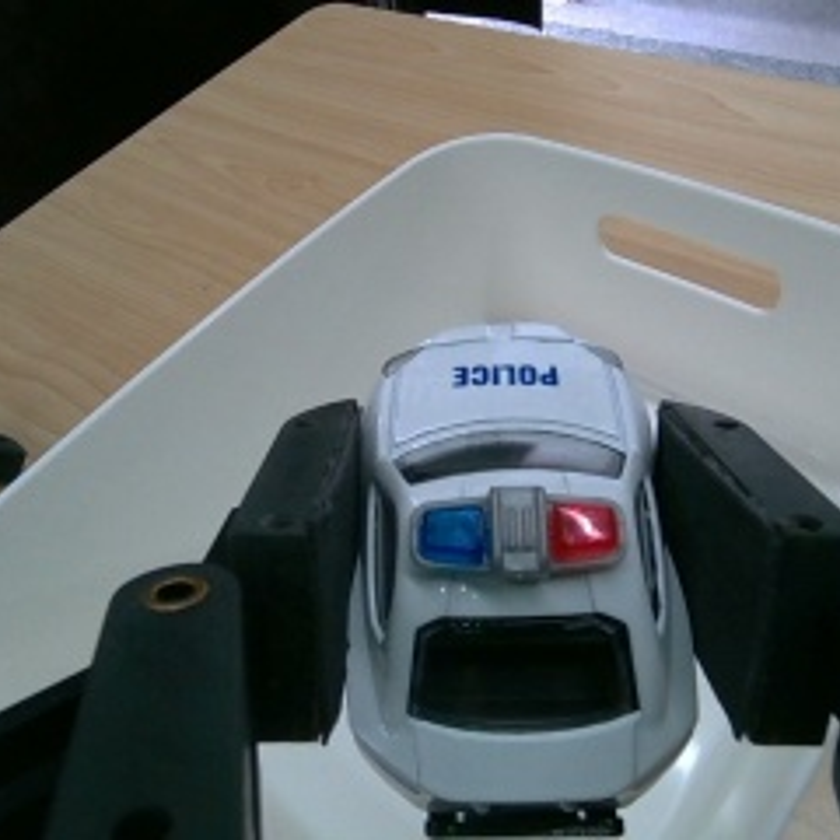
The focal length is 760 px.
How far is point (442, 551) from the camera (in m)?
0.085
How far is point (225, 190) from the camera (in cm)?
46.3
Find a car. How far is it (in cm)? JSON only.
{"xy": [519, 656], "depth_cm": 8.4}
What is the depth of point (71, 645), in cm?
25.0
